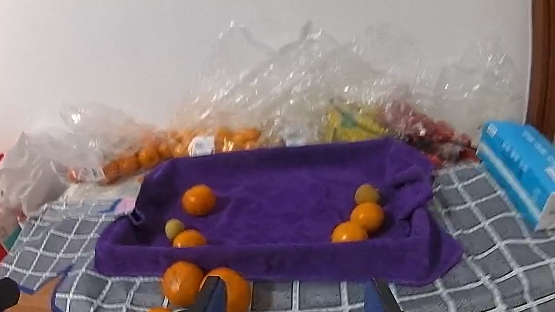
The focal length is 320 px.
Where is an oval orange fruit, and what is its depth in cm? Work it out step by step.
Location: (345, 232)
Edges: (332, 233), (365, 230)
Size in pixels = sqrt((365 - 332)^2 + (233 - 230)^2) = 33 px
Actual size: about 3.1 cm
Distance = focal length * actual size / size in pixels = 320 * 3.1 / 33 = 30.1 cm
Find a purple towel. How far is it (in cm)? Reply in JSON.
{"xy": [282, 202], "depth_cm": 38.9}
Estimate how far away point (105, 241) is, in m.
0.309
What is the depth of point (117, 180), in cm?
51.7
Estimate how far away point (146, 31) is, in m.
0.486
